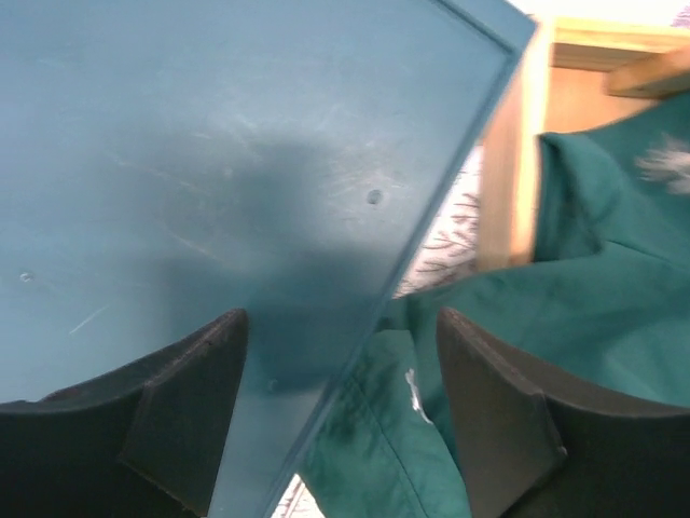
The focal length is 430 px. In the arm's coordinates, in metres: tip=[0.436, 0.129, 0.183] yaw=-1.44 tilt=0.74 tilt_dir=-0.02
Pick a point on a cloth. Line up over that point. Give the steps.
Cloth: at (599, 307)
Where the gripper would land: (338, 312)
Offset right in the image ≈ 0.152 m
Offset up in the image ≈ -0.015 m
Image right, in the arm's axes = (cos(yaw), sin(yaw)) = (cos(-1.44), sin(-1.44)) = (0.130, -0.991)
Image up, in the arm's axes = (-sin(yaw), cos(yaw)) = (0.991, 0.130)
Move = offset right * image right + offset up * image up = 0.152 * (0.130, -0.991) + (-0.015) * (0.991, 0.130) = (0.005, -0.153) m
Target = tip + move = (0.436, 0.129) + (0.005, -0.153) = (0.441, -0.024) m
Distance to move = sqrt(0.005^2 + (-0.153)^2) = 0.153 m
Already lined up (within 0.02 m)? 0.153 >= 0.02, so no
